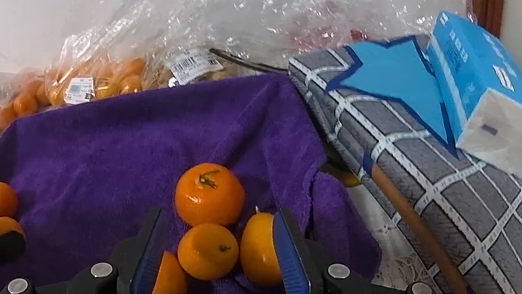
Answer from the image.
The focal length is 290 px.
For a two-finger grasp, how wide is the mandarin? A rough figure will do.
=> About 3 cm across.
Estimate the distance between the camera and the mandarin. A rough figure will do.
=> 14 cm from the camera.
